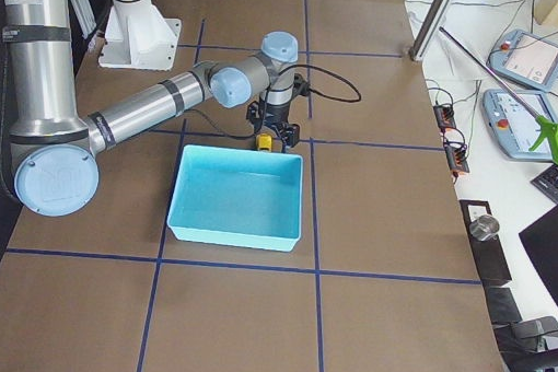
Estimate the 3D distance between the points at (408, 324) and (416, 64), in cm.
88.5
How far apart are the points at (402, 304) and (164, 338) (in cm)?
56.2
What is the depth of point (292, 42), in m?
0.814
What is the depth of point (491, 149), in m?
1.347
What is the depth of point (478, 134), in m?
1.381
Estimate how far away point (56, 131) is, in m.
0.599
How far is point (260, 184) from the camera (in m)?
1.145
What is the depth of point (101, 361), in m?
0.893
